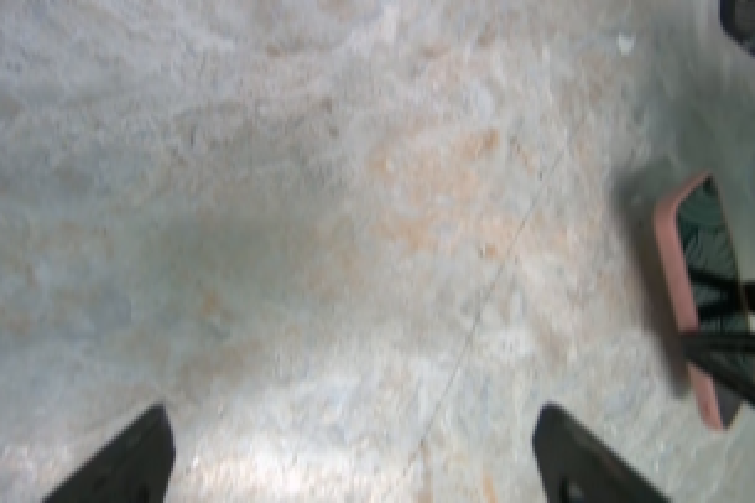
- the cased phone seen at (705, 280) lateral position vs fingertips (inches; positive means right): 9
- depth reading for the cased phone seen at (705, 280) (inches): 9
